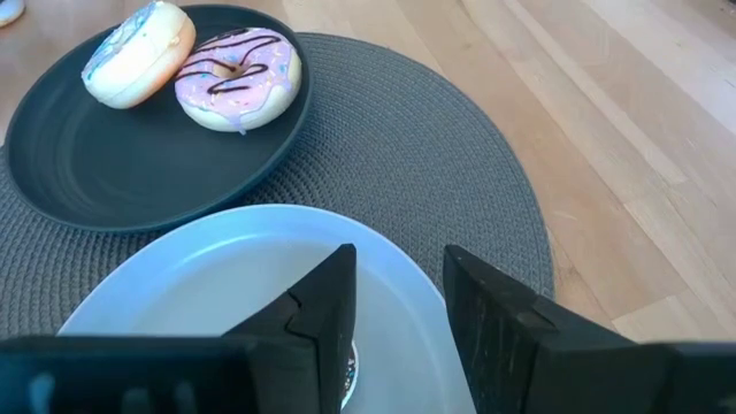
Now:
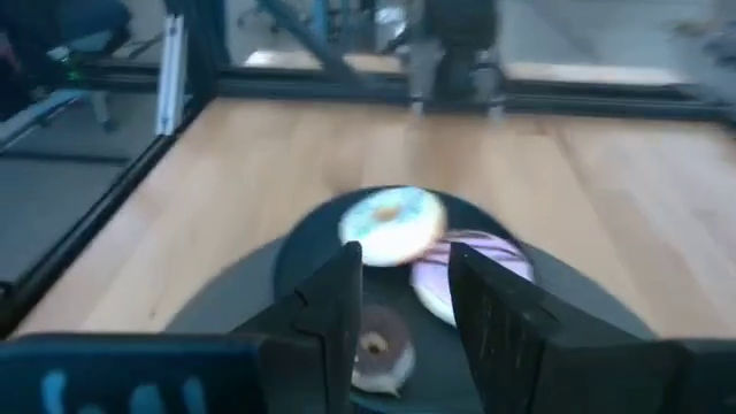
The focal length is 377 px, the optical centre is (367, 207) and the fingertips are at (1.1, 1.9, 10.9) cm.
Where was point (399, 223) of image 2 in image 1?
[129, 44]
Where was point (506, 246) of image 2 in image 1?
[265, 32]
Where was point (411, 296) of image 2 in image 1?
[192, 125]
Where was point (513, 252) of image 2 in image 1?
[271, 36]
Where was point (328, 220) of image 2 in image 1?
[71, 76]
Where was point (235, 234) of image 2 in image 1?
out of view
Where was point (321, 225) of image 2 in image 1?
[68, 85]
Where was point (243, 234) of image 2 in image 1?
out of view
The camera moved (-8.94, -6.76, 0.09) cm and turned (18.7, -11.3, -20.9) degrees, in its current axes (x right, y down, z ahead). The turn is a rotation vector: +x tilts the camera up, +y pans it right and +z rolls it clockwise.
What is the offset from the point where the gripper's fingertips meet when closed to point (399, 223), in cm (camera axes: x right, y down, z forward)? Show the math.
Match in image 1: (129, 44)
Lens distortion: small
With the camera's turn undone = (129, 44) rotated by (-18.7, 11.3, 20.9) degrees = (278, 133)
Shift in x = 278 - 399 = -121 px
Pixels from centre = 278 - 367 = -89 px
Depth = (focal length * move right - pixels from centre * move ahead) / shift = (377 * (-8.94) - (-89) * 0.09) / (-121) = (-3370.38 - (-8.01)) / (-121) = -3362.37 / (-121) = 27.8 cm
Right of the camera = (x - centre x) * depth / focal length = (399 - 367) * 27.8 / 377 = 2.4 cm
Down from the camera = (y - centre y) * depth / focal length = (223 - 207) * 27.8 / 377 = 1.2 cm
From the fingertips = (right, down, depth) - fingertips = (2.4, 1.2, 27.8) - (1.1, 1.9, 10.9) = (1.3, -0.7, 16.9) cm
Between the fingers? no
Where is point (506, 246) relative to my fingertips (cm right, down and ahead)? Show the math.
Match in image 1: (265, 32)
Lens distortion: small
With the camera's turn undone = (265, 32) rotated by (-18.7, 11.3, 20.9) degrees = (387, 157)
Shift in x = 387 - 506 = -119 px
Pixels from centre = 387 - 367 = 20 px
Depth = (focal length * move right - pixels from centre * move ahead) / shift = (377 * (-8.94) - 20 * 0.09) / (-119) = (-3370.38 - 1.8) / (-119) = -3372.18 / (-119) = 28.3 cm
Right of the camera = (x - centre x) * depth / focal length = (506 - 367) * 28.3 / 377 = 10.4 cm
Down from the camera = (y - centre y) * depth / focal length = (246 - 207) * 28.3 / 377 = 2.9 cm
From the fingertips = (right, down, depth) - fingertips = (10.4, 2.9, 28.3) - (1.1, 1.9, 10.9) = (9.3, 1.0, 17.4) cm
Between the fingers? no
